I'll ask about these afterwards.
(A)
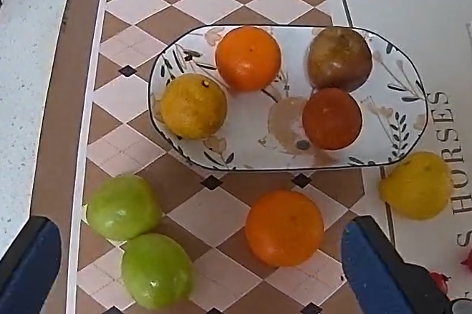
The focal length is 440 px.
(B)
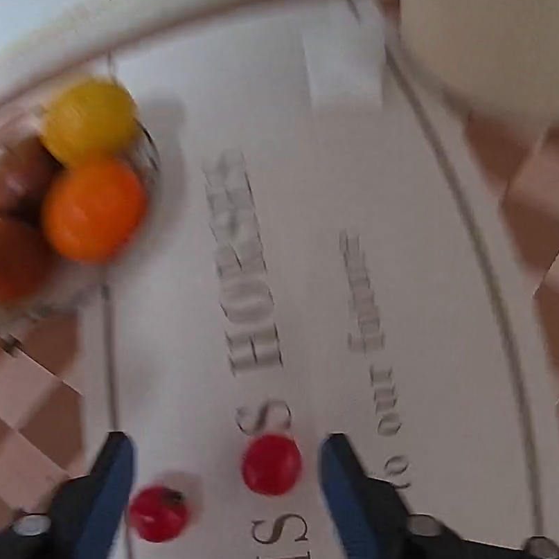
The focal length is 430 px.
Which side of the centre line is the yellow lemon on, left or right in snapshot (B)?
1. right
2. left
2

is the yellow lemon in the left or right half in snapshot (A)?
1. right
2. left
1

